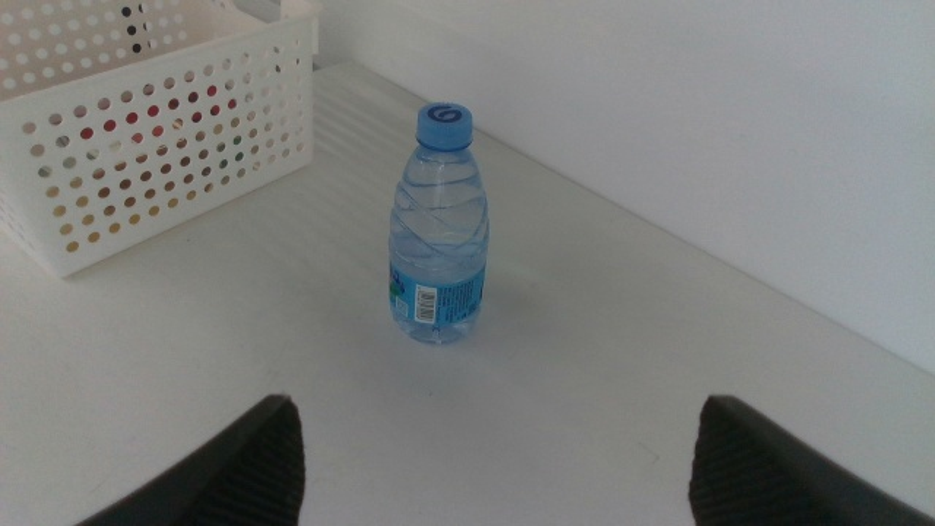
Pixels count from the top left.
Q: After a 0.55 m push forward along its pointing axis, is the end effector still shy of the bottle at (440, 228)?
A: No
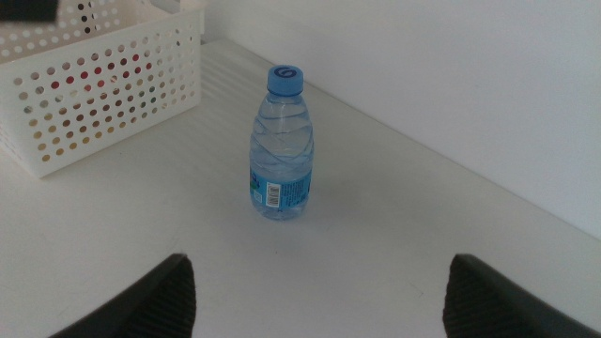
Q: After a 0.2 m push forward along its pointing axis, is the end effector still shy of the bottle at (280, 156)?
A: Yes
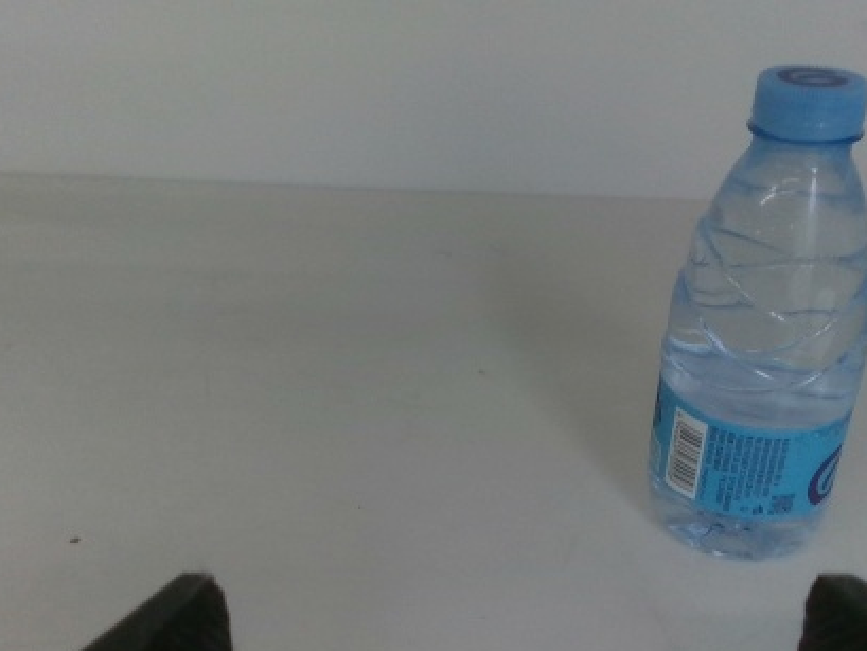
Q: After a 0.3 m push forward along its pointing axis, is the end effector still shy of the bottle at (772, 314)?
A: No
